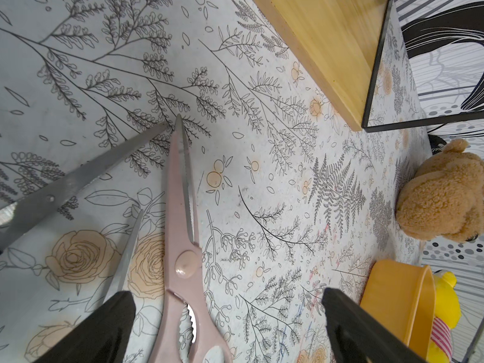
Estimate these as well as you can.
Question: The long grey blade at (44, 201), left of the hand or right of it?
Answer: left

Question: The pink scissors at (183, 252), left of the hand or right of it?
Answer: left

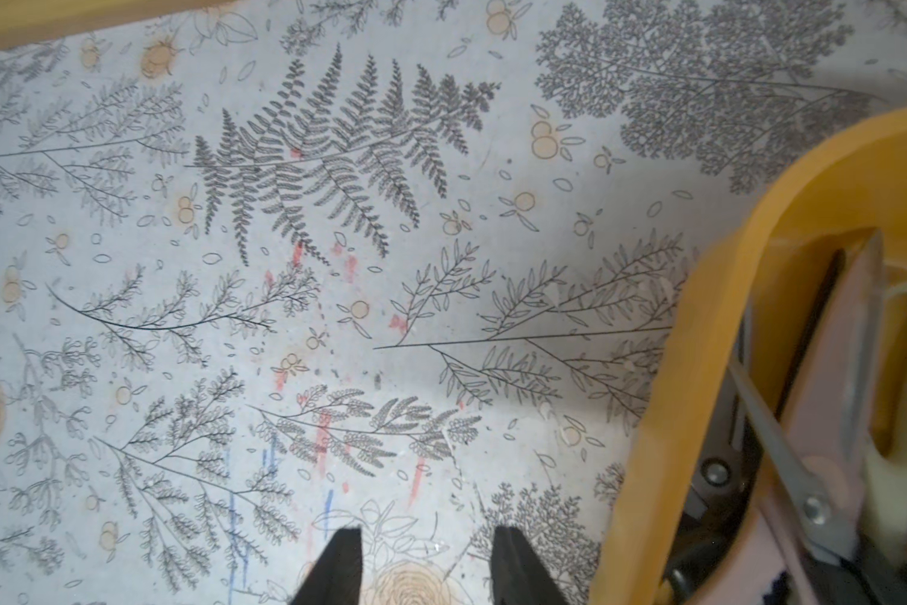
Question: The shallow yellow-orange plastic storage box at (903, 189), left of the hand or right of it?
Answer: right

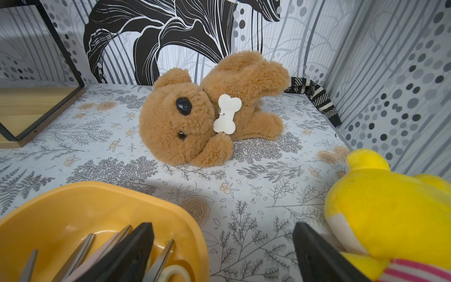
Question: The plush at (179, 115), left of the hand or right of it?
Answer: left

